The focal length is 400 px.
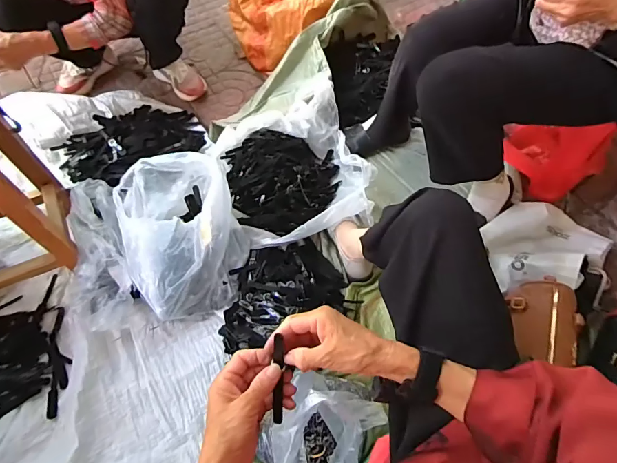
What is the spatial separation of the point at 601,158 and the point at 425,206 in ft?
2.44

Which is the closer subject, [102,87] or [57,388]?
[57,388]

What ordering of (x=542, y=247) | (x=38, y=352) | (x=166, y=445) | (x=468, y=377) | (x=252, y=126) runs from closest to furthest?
(x=468, y=377) < (x=166, y=445) < (x=38, y=352) < (x=542, y=247) < (x=252, y=126)

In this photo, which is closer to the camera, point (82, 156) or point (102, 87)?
point (82, 156)

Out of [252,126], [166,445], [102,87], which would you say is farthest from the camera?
[102,87]

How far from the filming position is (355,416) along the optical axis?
60.6 centimetres

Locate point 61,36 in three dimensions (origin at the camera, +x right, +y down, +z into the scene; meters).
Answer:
(-0.569, -0.448, 0.917)

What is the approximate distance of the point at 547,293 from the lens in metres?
0.73

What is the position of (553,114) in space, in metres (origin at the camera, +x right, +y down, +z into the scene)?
(0.468, -0.225, 0.760)

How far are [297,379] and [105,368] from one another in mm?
398

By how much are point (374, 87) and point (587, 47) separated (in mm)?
517

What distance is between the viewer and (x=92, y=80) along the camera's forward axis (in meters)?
1.22

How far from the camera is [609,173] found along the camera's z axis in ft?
3.49

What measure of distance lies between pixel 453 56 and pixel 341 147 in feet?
1.38

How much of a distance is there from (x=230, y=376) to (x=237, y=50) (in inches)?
46.75

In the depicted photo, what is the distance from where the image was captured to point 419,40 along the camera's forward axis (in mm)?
705

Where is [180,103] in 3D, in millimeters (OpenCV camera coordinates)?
(-379, -379, 1180)

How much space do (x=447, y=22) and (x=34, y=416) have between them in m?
1.04

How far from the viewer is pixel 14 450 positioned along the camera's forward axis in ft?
2.34

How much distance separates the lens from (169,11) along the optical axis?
3.224ft

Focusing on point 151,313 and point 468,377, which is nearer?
point 468,377

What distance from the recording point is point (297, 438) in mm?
591

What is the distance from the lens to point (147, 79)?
1257 mm
